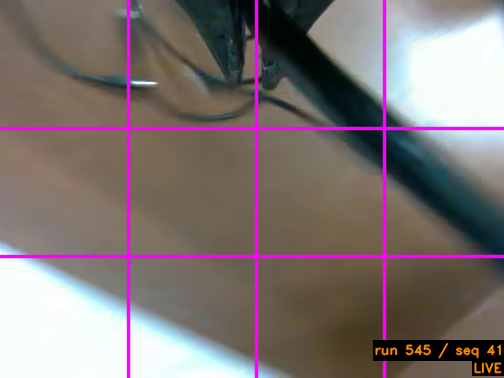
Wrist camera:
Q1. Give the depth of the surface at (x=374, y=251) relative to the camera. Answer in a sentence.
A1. Relative to the camera, the surface at (x=374, y=251) sits at a depth of 65.0 cm.

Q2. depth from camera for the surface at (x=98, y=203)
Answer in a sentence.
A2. The surface at (x=98, y=203) has a depth from the camera of 46.1 cm.

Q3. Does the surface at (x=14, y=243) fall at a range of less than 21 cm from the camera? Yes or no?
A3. No.

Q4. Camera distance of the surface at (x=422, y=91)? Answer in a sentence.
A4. The surface at (x=422, y=91) sits 52.7 cm from the camera.

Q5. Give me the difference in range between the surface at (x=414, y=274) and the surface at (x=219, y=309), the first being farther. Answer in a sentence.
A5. The distance from the camera to the surface at (x=414, y=274) exceeds that to the surface at (x=219, y=309) by 10.9 cm.

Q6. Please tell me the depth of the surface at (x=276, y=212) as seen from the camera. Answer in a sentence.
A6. The surface at (x=276, y=212) is at a depth of 54.8 cm.

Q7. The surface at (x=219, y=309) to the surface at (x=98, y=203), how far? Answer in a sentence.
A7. A string stretched from the surface at (x=219, y=309) to the surface at (x=98, y=203) would measure 28.5 cm.

